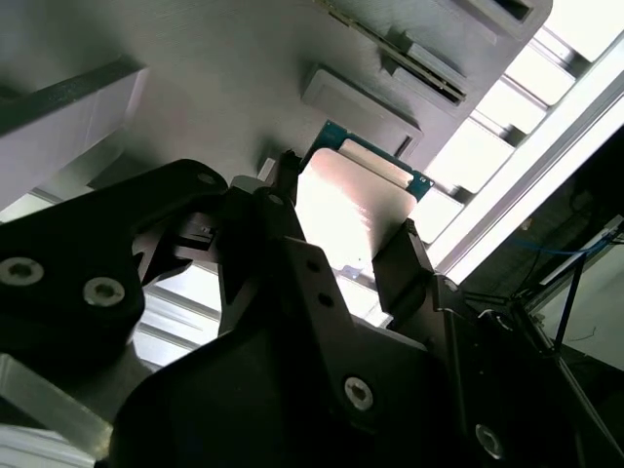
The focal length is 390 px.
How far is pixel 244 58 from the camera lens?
173mm

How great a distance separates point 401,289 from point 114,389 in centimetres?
9.5

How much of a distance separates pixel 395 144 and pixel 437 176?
1.61 inches

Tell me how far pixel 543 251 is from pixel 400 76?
52.09 inches

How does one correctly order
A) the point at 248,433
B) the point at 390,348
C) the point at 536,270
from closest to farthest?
1. the point at 248,433
2. the point at 390,348
3. the point at 536,270

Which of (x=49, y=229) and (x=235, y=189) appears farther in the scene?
(x=235, y=189)

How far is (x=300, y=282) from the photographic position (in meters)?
0.083

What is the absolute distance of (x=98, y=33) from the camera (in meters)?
0.168

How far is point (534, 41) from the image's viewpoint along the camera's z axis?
175 mm

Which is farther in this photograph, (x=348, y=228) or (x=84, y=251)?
(x=348, y=228)

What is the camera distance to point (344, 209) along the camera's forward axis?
0.146 m

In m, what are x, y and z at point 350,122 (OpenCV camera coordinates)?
(0.019, -0.051, 0.181)

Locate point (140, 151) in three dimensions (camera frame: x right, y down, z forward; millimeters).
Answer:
(-88, -41, 199)

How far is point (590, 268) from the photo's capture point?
3.710ft

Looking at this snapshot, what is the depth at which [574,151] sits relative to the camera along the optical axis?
199 millimetres

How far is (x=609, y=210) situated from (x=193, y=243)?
3.690ft

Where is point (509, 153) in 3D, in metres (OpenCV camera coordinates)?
(0.104, -0.041, 0.202)

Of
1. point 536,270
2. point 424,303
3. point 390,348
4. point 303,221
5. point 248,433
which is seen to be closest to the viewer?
point 248,433

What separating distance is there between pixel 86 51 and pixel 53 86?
2.08 inches

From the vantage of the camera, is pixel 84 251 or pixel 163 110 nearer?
pixel 84 251

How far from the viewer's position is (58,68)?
17.6 centimetres

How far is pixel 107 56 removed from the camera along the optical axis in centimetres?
17.3

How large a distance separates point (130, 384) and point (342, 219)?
9.9cm
